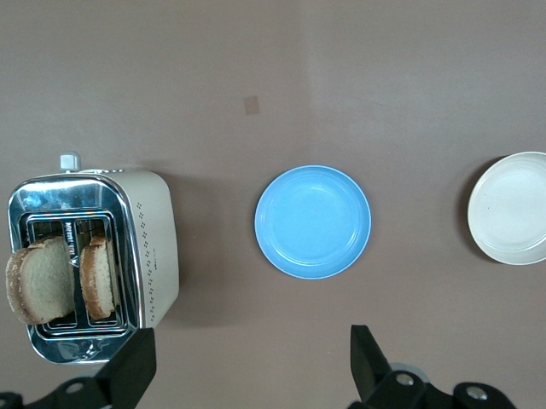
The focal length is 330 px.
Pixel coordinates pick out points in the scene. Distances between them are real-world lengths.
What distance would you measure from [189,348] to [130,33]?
1.858ft

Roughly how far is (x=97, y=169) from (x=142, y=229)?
0.216m

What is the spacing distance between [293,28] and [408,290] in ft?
1.654

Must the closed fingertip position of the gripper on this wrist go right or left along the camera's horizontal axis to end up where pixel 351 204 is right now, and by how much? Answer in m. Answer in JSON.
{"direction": "right", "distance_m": 0.142}

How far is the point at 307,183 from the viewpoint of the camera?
0.570 m

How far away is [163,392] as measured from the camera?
0.633 metres

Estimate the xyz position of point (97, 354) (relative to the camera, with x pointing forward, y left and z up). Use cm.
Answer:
(42.8, 23.3, -19.1)

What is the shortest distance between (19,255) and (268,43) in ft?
1.525

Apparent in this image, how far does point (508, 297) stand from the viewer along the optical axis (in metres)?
0.612

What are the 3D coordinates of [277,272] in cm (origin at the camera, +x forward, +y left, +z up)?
(60.1, -0.4, -11.7)

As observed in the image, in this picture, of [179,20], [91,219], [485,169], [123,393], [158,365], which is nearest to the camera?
[123,393]

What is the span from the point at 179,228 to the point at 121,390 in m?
0.485

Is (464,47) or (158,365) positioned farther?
(158,365)

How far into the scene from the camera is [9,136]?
1.845 feet

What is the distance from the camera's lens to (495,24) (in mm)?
546

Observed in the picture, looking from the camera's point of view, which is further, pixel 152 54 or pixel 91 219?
pixel 152 54

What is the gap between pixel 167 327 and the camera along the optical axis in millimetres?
614

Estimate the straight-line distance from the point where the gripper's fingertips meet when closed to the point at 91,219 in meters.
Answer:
0.323

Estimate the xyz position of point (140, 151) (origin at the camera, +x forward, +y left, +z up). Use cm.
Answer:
(56.9, 23.4, 9.8)

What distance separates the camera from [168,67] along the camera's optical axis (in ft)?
1.805

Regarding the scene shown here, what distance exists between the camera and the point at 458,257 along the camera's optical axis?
0.601m

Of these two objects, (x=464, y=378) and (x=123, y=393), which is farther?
(x=464, y=378)

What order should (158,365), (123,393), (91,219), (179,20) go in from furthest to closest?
1. (158,365)
2. (179,20)
3. (91,219)
4. (123,393)

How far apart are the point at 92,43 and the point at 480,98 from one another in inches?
26.06

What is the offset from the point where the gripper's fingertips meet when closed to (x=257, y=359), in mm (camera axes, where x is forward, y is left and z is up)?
(461, 25, -225)

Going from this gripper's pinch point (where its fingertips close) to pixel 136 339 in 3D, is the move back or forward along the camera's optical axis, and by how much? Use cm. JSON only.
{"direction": "back", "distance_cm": 2.8}

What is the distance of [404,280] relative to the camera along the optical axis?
606 mm
